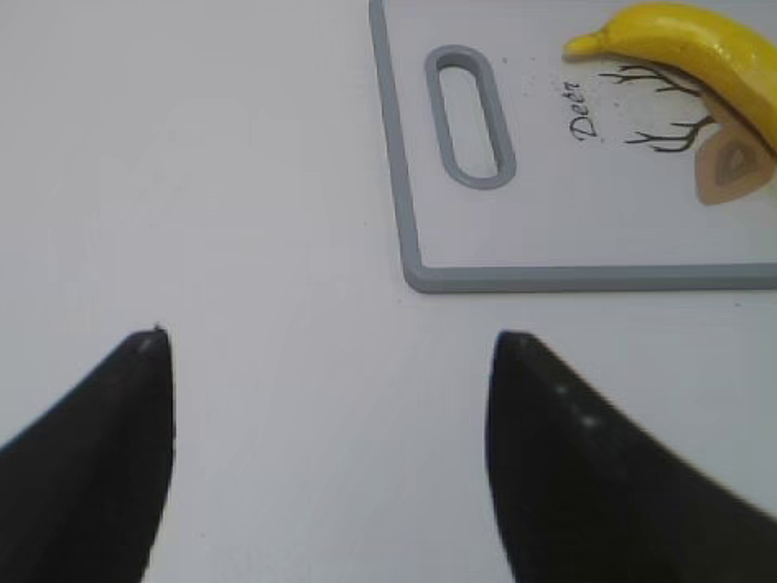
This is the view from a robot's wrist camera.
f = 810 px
Still short of the board seen at (397,162) after the jaws advance 20 centimeters straight ahead? True or false?
Answer:
True
Which way must you shift to be aligned with the board seen at (397,162): left or right?
Answer:
Right
